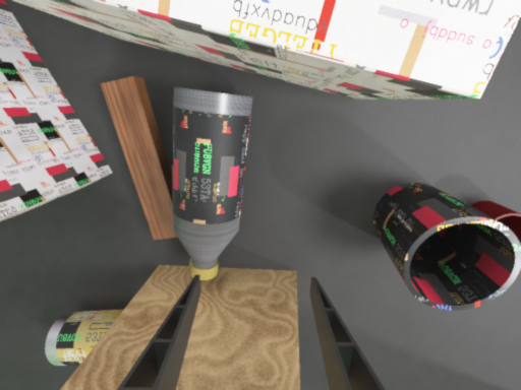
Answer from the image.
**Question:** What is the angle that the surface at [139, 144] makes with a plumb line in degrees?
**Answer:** 90 degrees

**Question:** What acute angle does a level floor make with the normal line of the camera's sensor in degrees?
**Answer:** 70 degrees

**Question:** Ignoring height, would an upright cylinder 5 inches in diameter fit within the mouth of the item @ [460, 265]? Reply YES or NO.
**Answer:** NO

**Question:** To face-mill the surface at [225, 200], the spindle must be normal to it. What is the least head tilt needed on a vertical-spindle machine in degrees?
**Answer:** 43 degrees

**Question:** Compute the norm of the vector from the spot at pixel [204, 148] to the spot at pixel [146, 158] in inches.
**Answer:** 4 inches

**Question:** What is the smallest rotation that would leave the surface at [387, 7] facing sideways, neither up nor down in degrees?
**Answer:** 90 degrees

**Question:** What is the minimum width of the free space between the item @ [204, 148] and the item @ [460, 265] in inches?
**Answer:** 5 inches

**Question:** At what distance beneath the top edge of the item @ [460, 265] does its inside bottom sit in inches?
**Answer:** 3 inches

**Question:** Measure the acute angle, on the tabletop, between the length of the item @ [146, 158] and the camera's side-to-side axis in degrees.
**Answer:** 79 degrees

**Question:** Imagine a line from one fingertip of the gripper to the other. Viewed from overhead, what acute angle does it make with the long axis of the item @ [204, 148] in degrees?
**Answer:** 84 degrees

